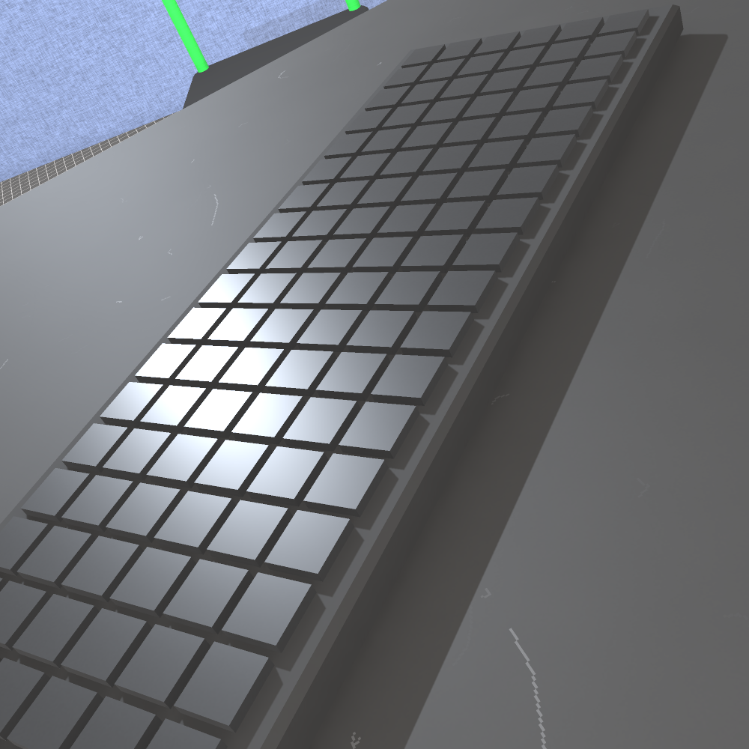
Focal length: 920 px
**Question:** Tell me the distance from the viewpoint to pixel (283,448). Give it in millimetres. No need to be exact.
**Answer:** approx. 247 millimeters

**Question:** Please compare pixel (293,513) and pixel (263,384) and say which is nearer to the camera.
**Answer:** pixel (293,513)

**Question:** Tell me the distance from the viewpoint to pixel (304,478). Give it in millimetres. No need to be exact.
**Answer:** approx. 235 millimeters

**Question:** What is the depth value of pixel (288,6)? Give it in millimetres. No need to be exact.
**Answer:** approx. 3267 millimeters

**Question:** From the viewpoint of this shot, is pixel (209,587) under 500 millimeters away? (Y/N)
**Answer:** Y

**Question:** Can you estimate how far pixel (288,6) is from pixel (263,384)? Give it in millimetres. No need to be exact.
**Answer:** approx. 3278 millimeters

